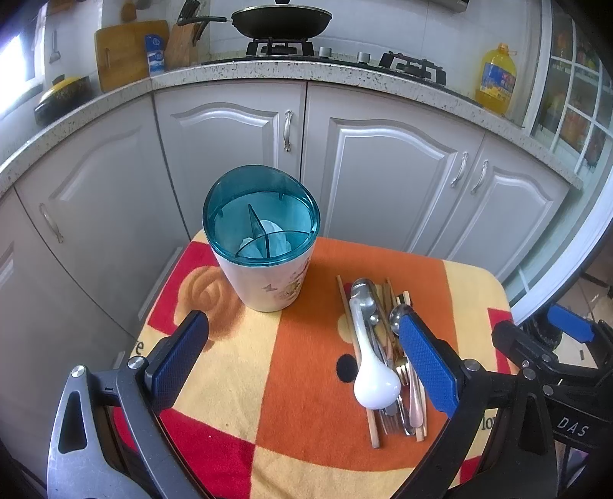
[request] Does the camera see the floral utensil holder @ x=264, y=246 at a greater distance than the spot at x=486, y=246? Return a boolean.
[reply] False
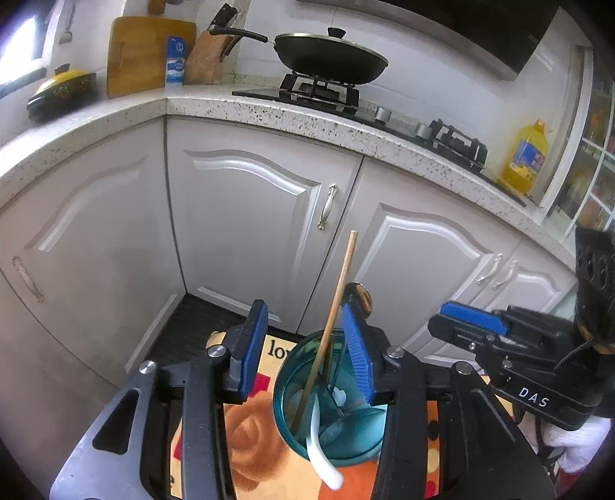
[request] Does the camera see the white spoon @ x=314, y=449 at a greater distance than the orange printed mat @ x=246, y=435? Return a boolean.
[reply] False
